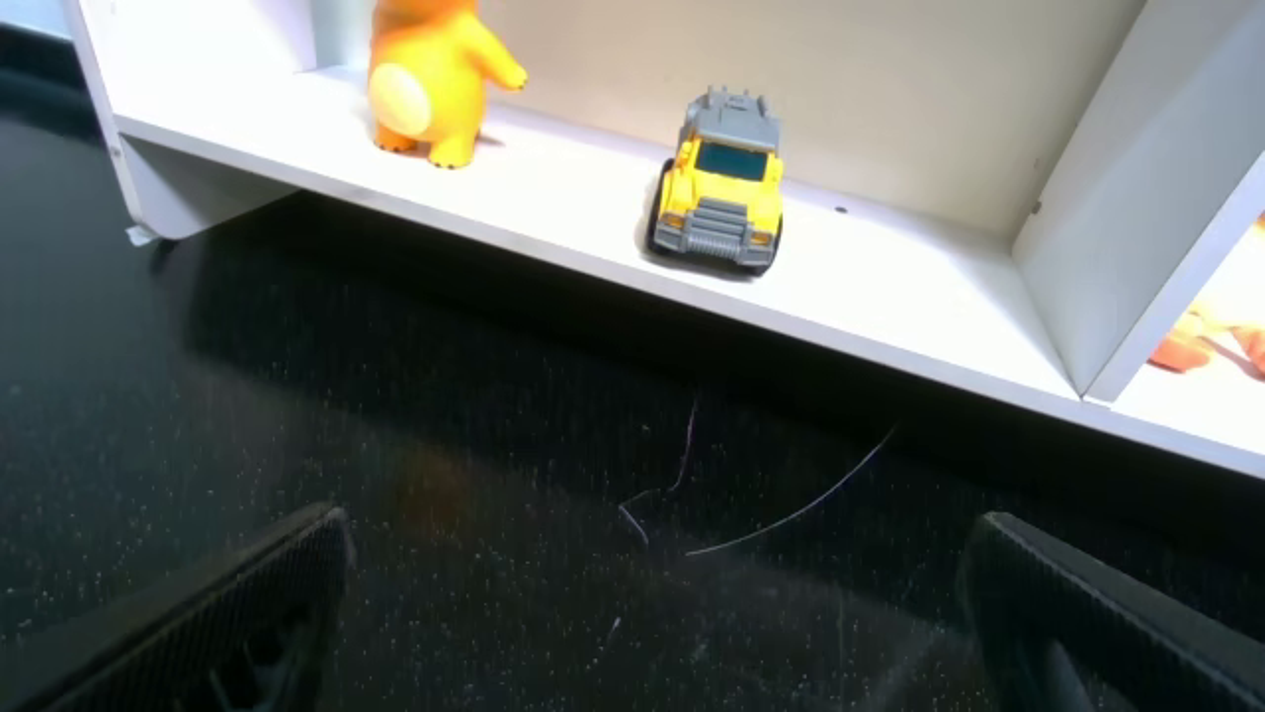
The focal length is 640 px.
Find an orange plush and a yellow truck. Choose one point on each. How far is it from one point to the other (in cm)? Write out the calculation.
Orange plush: at (441, 52), depth ≈ 34.1 cm
Yellow truck: at (718, 198), depth ≈ 28.7 cm
Difference in the image plane ≈ 16.7 cm
Depth difference = 34.1 - 28.7 = 5.4 cm
Straight-line distance = sqrt(difference in the image plane^2 + depth difference^2) = sqrt(16.7^2 + 5.4^2) = 17.6 cm
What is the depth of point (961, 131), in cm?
40.7
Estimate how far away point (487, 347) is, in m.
0.39
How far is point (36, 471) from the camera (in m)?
0.27
